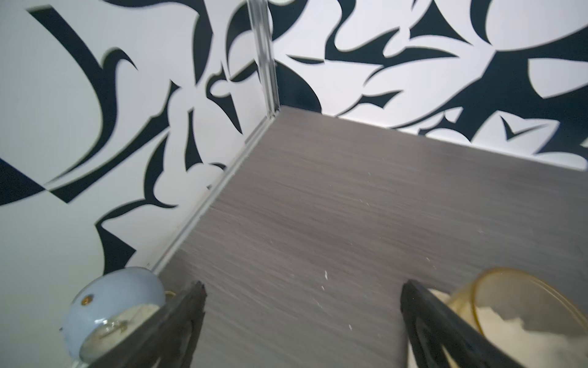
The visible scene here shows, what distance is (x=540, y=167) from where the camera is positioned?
16.92 inches

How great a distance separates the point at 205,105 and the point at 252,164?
0.144 metres

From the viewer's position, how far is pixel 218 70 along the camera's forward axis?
411mm

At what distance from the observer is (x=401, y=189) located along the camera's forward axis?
40.1cm

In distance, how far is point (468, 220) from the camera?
0.357m

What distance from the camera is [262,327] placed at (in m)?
0.269

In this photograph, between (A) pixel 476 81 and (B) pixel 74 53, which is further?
(A) pixel 476 81

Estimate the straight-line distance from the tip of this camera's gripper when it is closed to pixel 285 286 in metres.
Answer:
0.226

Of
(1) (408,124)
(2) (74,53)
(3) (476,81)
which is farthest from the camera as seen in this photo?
(1) (408,124)

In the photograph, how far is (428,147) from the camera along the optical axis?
47.5cm

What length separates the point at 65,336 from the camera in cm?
20.2

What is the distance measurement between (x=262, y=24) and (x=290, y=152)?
11.04 inches

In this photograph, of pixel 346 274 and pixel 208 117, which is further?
pixel 208 117

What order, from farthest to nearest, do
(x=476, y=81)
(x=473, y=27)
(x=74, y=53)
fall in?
(x=476, y=81) → (x=473, y=27) → (x=74, y=53)

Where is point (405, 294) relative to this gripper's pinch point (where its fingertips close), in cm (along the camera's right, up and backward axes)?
(5.0, 0.0, -0.1)

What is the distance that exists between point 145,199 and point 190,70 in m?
0.218

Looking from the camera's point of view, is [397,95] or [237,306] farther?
[397,95]

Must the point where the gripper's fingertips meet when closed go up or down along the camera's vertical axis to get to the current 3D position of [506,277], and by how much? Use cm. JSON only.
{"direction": "down", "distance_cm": 2.8}

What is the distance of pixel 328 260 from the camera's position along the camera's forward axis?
32.0cm

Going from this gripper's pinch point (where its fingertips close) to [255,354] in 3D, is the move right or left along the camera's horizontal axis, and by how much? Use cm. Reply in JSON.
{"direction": "left", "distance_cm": 5.2}

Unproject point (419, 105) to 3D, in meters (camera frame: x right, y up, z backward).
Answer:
(0.277, 0.154, -0.467)

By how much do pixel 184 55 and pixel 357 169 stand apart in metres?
0.370

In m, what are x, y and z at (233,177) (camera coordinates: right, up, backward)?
(-0.135, 0.001, -0.432)

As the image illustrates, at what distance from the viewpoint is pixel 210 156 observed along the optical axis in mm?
447

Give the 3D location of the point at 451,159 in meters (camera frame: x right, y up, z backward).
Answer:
(0.336, 0.037, -0.450)

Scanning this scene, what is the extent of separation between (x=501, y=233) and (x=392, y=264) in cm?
19.9

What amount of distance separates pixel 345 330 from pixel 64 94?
0.414 metres
